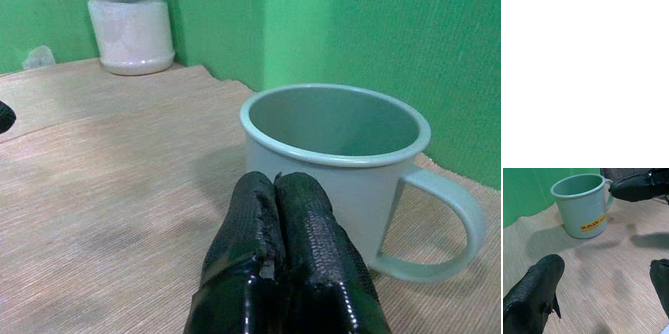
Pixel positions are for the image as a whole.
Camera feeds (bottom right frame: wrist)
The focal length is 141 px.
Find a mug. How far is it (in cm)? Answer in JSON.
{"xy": [581, 204], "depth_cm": 19.5}
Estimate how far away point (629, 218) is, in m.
0.26
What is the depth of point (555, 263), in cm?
8.9
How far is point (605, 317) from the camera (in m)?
0.15
